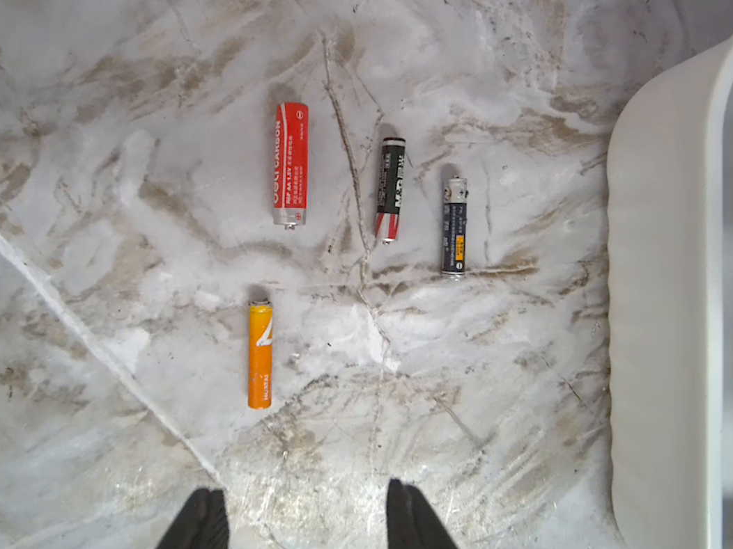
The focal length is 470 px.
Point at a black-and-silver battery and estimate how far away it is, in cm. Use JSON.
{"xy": [453, 195], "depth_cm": 20.6}
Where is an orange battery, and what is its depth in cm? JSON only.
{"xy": [258, 313], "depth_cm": 20.1}
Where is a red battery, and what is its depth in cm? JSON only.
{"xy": [291, 116], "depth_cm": 19.4}
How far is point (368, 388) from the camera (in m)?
0.215
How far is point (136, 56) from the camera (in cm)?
19.8
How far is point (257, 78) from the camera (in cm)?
20.4
